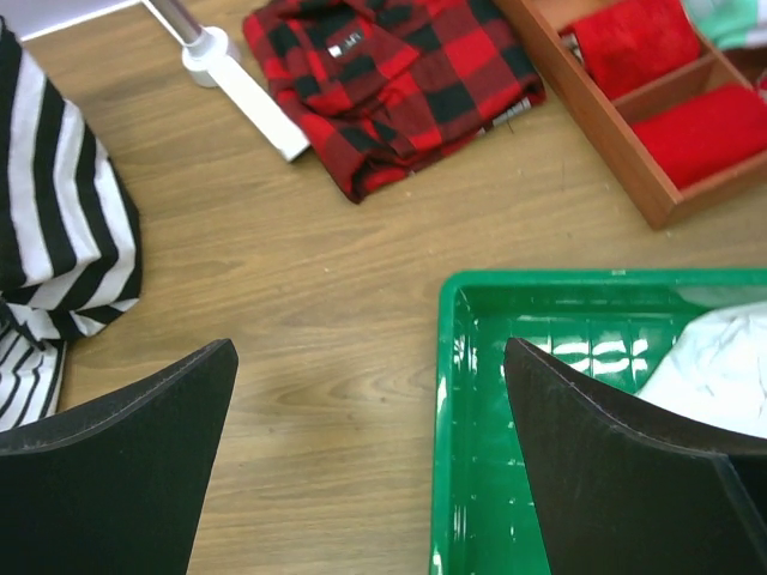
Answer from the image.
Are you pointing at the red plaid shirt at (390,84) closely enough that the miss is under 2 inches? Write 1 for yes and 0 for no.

0

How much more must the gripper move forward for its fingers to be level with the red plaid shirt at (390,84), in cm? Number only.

33.1

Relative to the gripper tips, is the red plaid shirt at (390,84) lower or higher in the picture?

higher

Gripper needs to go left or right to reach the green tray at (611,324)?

right

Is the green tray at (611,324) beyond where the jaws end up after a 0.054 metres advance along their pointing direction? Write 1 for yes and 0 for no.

1

